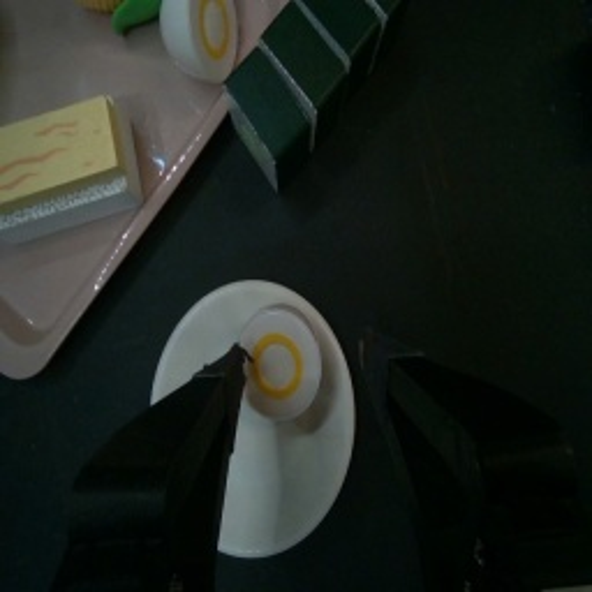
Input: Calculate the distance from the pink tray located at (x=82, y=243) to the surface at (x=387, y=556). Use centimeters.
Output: 18.1 centimeters
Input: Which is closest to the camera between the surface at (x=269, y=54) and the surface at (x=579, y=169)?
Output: the surface at (x=269, y=54)
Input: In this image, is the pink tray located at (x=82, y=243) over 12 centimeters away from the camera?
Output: yes
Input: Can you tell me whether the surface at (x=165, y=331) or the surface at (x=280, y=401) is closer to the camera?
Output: the surface at (x=280, y=401)
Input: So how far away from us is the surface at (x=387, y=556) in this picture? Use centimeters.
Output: 16.6 centimeters
